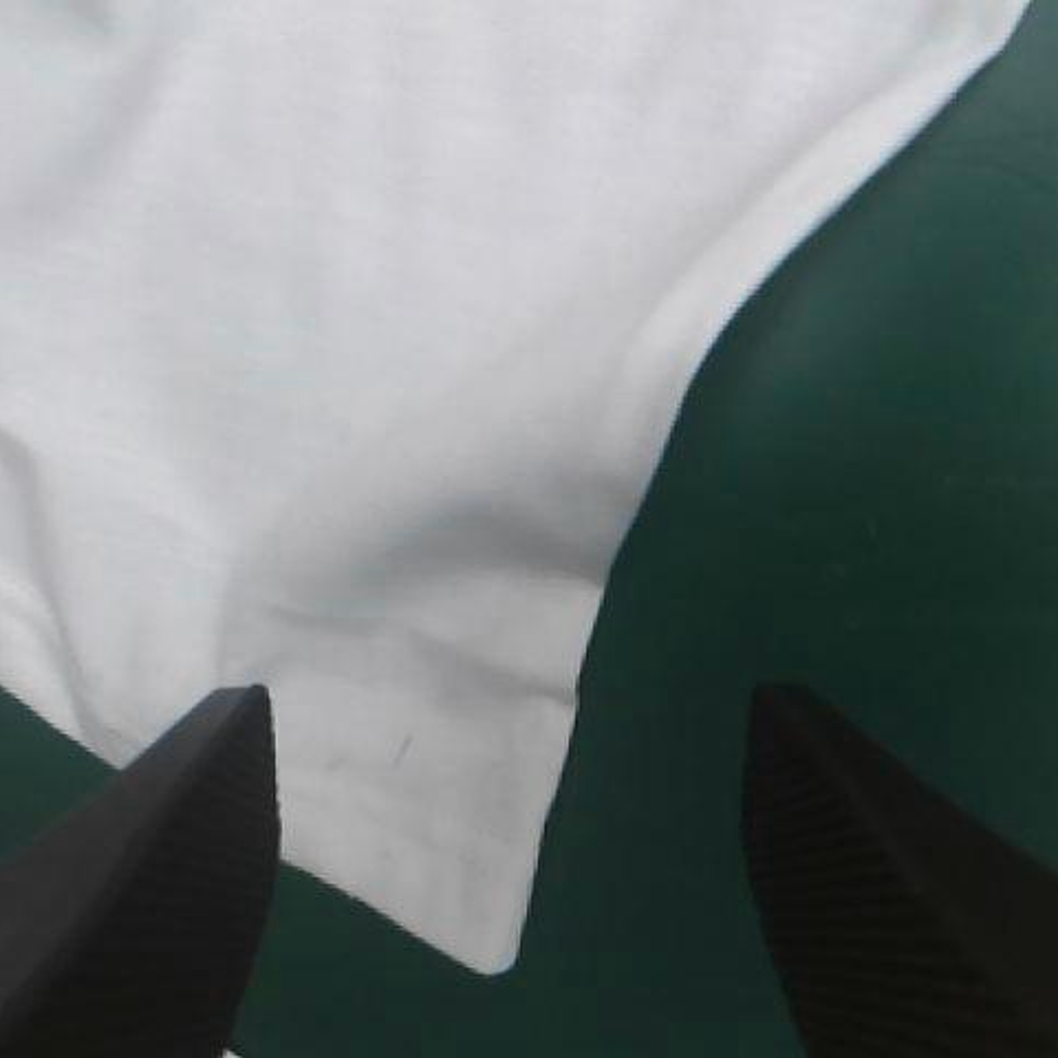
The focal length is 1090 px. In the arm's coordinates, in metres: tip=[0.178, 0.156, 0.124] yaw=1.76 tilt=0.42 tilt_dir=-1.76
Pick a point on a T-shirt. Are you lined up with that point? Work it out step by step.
T-shirt: at (243, 340)
Spot straight below the gripper: (616, 631)
Error right in the image ≈ -0.063 m
Error up in the image ≈ 0.042 m
Image right, in the arm's axes = (cos(yaw), sin(yaw)) = (cos(1.76), sin(1.76)) = (-0.188, 0.982)
Image up, in the arm's axes = (-sin(yaw), cos(yaw)) = (-0.982, -0.188)
Move = error right * image right + error up * image up = -0.063 * (-0.188, 0.982) + 0.042 * (-0.982, -0.188) = (-0.029, -0.070) m
Target = tip + move = (0.178, 0.156) + (-0.029, -0.070) = (0.149, 0.086) m
Distance to move = sqrt((-0.029)^2 + (-0.070)^2) = 0.076 m
Lined up (within 0.02 m)? 0.076 >= 0.02, so no
